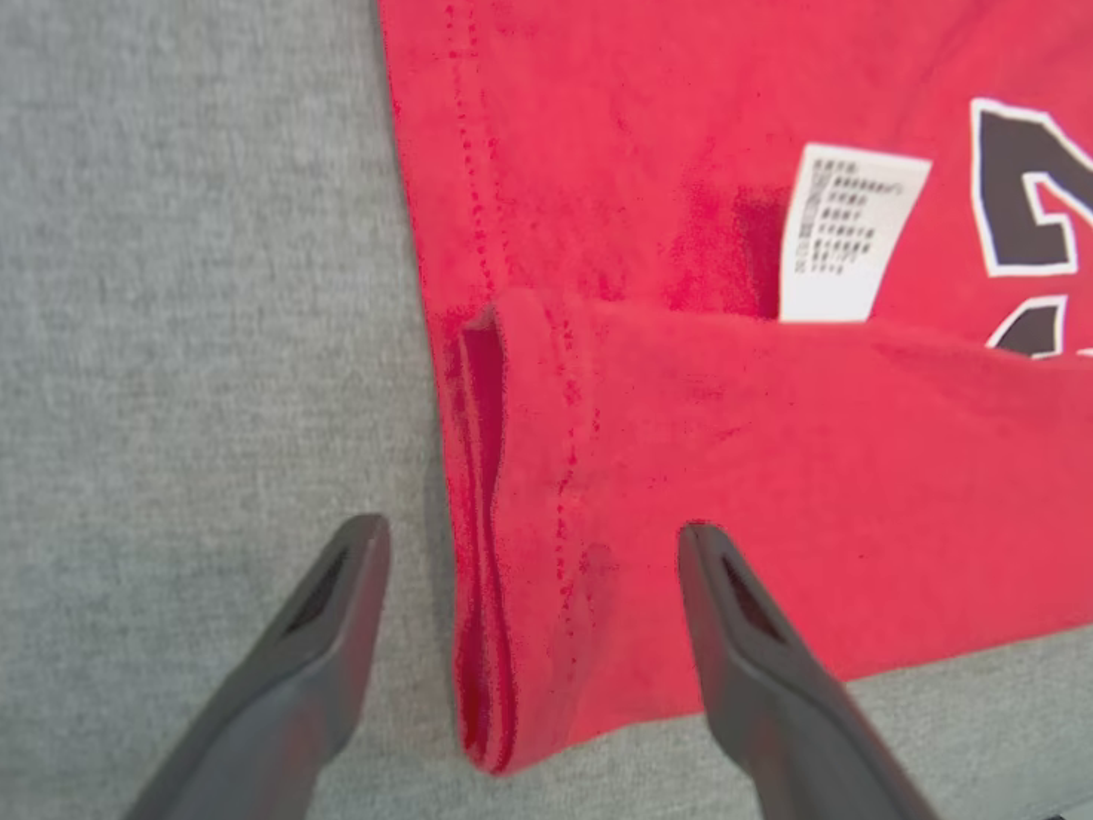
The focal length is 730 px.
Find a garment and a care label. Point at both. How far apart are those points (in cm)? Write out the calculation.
Garment: at (971, 495), depth ≈ 17.0 cm
Care label: at (853, 195), depth ≈ 13.4 cm
Difference across the image ≈ 7.2 cm
Depth difference = 17.0 - 13.4 = 3.6 cm
Total distance = √(difference across the image² + depth difference²) = √(7.2² + 3.6²) = 8.0 cm
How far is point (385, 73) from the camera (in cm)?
12.9
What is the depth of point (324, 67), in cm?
12.6
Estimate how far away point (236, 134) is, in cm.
12.1
